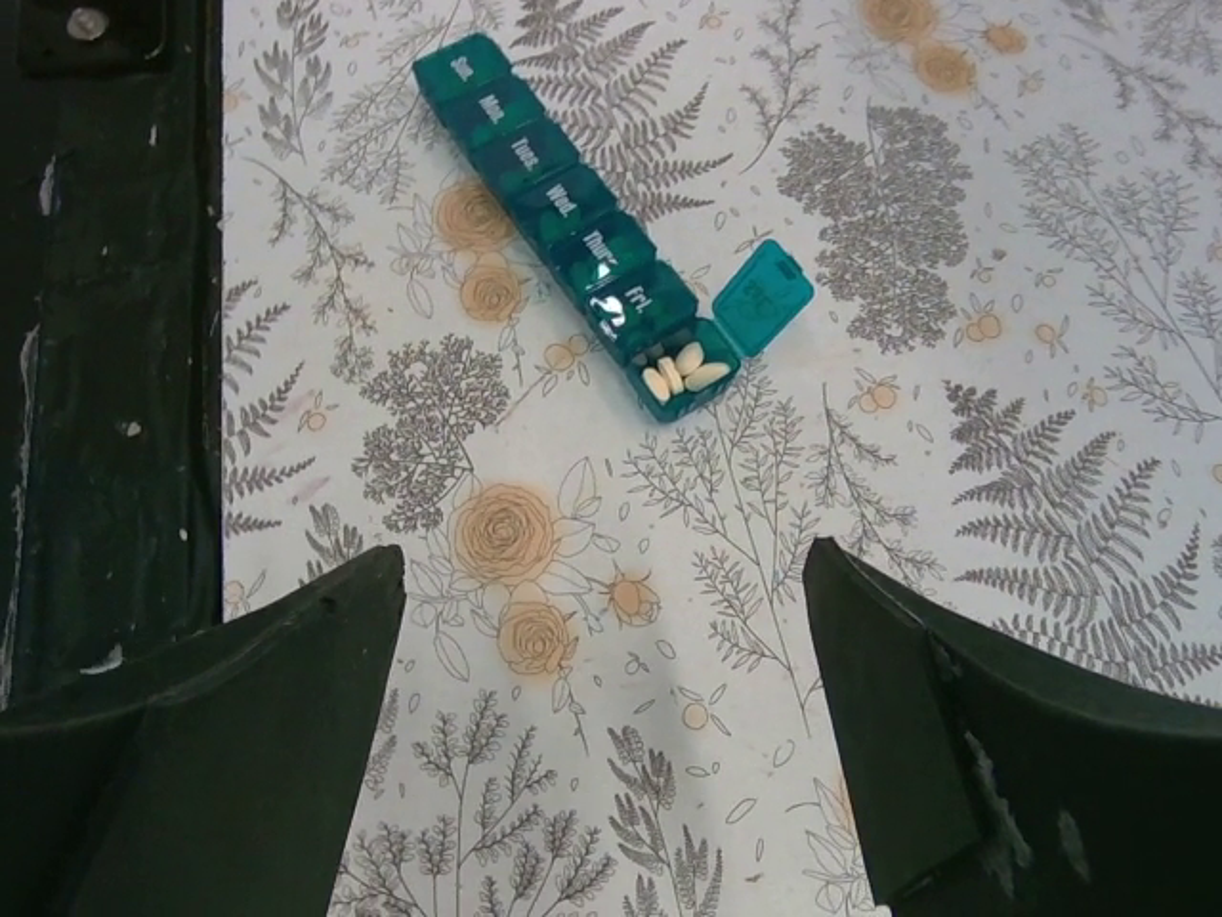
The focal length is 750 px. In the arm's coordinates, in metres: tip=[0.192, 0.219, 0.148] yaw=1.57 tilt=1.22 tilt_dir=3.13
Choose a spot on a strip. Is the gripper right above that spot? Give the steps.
Strip: at (575, 213)
Where the gripper would land: (600, 645)
Error right in the picture ≈ -0.012 m
Error up in the picture ≈ 0.170 m
Picture right, in the arm's axes = (cos(yaw), sin(yaw)) = (cos(1.57), sin(1.57)) = (0.001, 1.000)
Picture up, in the arm's axes = (-sin(yaw), cos(yaw)) = (-1.000, 0.001)
Move = error right · picture right + error up · picture up = -0.012 · (0.001, 1.000) + 0.170 · (-1.000, 0.001) = (-0.170, -0.012) m
Goal = tip + move = (0.192, 0.219) + (-0.170, -0.012) = (0.022, 0.207) m
Length of the move = √((-0.170)² + (-0.012)²) = 0.170 m
Lined up (within 0.02 m)? 0.170 ≥ 0.02, so no
